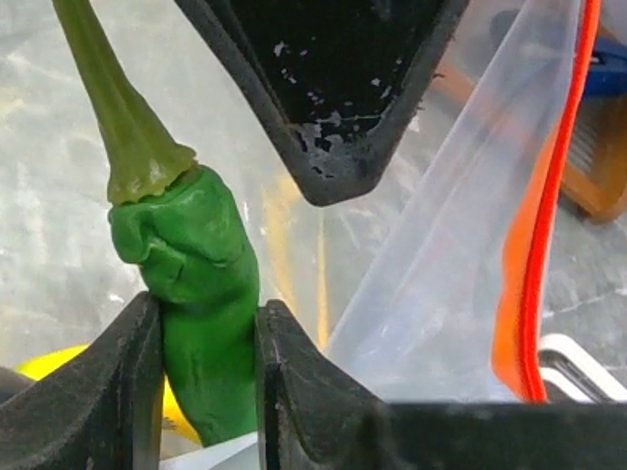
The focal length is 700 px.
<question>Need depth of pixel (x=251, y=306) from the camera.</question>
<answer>13.7 cm</answer>
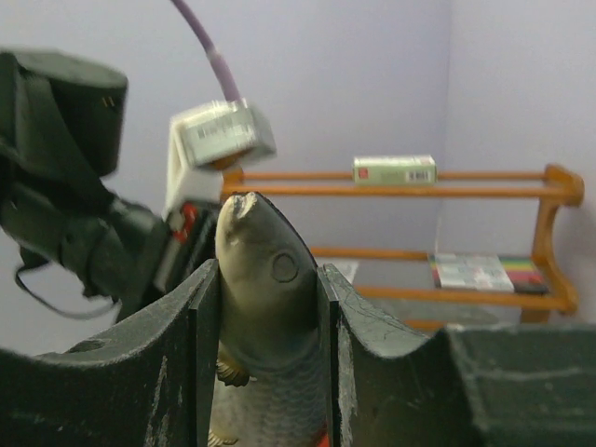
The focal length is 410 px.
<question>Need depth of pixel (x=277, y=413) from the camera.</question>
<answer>13.8 cm</answer>
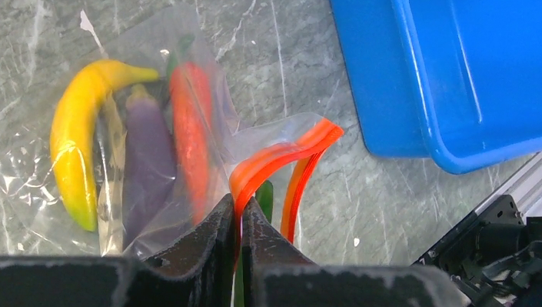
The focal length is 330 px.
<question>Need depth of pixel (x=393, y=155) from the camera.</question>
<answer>40.8 cm</answer>
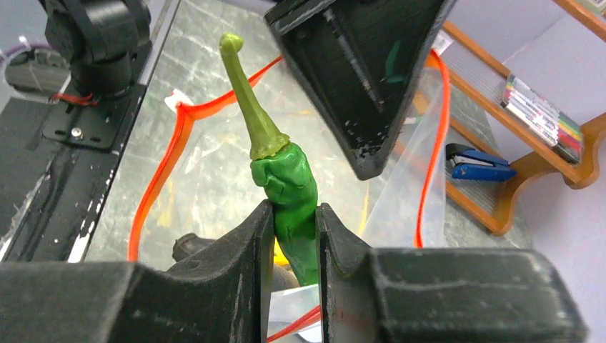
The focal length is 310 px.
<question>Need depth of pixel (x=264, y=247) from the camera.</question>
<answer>10.8 cm</answer>
